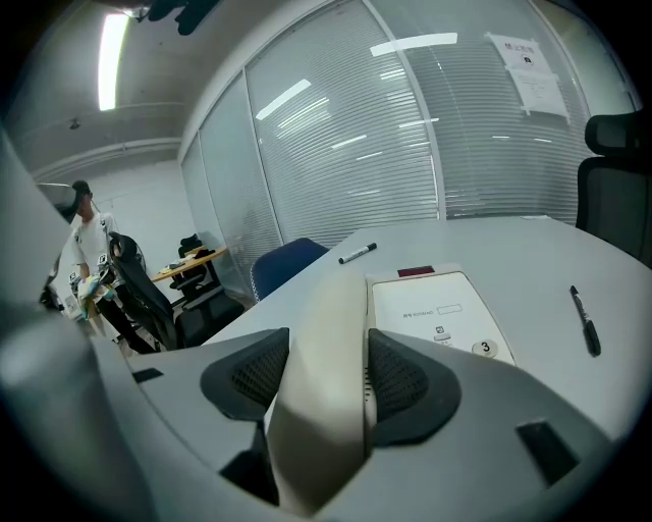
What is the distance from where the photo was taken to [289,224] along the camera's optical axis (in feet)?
3.616

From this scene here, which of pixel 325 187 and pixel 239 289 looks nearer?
pixel 325 187

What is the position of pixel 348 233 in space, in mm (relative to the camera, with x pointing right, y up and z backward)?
(135, 135, -893)

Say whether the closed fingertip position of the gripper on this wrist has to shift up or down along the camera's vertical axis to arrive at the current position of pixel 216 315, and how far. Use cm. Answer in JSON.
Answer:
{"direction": "down", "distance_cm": 30.9}

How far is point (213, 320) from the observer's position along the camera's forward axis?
0.764 metres

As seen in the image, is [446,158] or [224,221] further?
[224,221]

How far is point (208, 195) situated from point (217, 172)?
17.14 inches

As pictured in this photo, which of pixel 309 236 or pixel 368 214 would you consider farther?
pixel 309 236

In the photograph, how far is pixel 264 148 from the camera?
94.6 centimetres

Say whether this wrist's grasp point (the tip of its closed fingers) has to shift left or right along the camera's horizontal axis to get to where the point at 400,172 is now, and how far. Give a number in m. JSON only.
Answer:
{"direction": "right", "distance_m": 0.358}

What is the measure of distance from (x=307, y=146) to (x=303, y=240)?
64.1 centimetres

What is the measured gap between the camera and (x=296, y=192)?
963mm

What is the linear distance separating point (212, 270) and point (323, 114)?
2.029m

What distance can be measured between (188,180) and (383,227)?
9.410 feet

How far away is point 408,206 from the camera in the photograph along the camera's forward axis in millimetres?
674

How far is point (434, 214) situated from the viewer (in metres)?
0.622

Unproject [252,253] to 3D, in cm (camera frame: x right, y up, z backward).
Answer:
(-76.5, 3.7, -151.6)

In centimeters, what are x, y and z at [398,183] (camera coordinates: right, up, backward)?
(34.6, 35.0, -65.3)

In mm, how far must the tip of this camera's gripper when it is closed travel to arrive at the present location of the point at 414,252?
352

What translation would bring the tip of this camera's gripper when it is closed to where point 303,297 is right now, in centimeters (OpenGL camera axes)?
(-3.7, -2.5, -18.6)

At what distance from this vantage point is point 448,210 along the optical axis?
580mm

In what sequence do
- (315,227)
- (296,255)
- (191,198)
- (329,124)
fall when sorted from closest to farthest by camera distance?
(296,255), (329,124), (315,227), (191,198)

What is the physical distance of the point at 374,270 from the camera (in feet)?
1.075

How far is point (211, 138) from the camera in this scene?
1.191m

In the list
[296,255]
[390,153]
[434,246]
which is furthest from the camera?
[390,153]

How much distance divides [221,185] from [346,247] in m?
1.613

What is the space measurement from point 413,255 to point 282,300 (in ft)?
1.040
